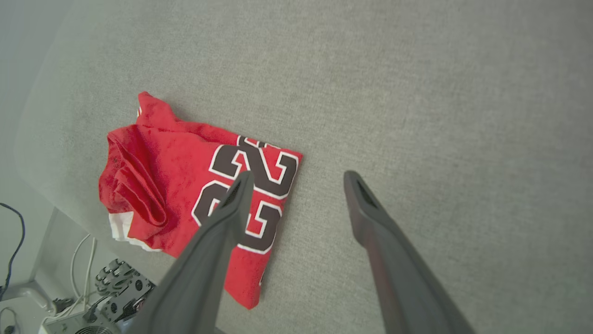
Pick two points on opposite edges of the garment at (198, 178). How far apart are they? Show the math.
True size ~ 13.4 cm
Edges: (169, 254), (218, 128)
Size in the image = sqrt((218 - 169)**2 + (254 - 128)**2) = 135 px
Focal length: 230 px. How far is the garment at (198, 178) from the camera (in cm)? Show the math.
Distance from the camera = focal length * true size / size in the image = 230 * 13.4 / 135 = 22.8 cm
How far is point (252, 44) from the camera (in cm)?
26.2
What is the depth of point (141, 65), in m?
0.322
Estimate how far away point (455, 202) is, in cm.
17.4
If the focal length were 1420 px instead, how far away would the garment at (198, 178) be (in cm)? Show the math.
Distance from the camera = focal length * true size / size in the image = 1420 * 13.4 / 135 = 140.9 cm
